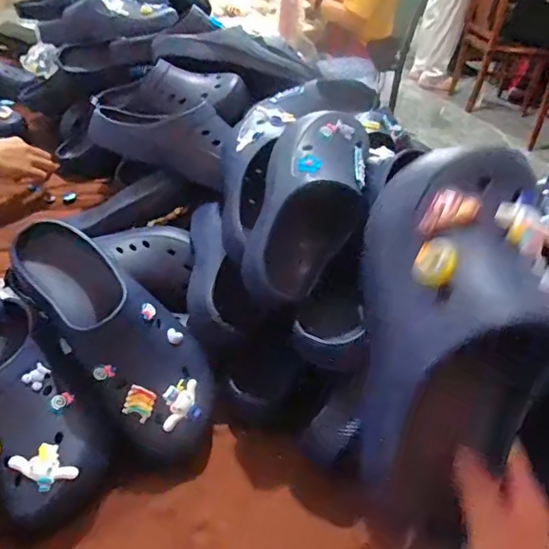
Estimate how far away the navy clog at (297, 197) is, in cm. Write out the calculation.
Edges: (332, 110), (277, 307)
Physical span ≈ 23.5 cm
Apparent span = √((332 − 277)² + (307 − 110)²) = 205 px
Focal length ≈ 500 px
Depth = focal length × physical span ÷ apparent span = 500 × 23.5 ÷ 205 = 57.3 cm
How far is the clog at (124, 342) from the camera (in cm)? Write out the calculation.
Edges: (35, 222), (198, 447)
Physical span ≈ 30.6 cm
Apparent span = √((198 − 35)² + (447 − 222)²) = 278 px
Depth = focal length × physical span ÷ apparent span = 500 × 30.6 ÷ 278 = 55.0 cm
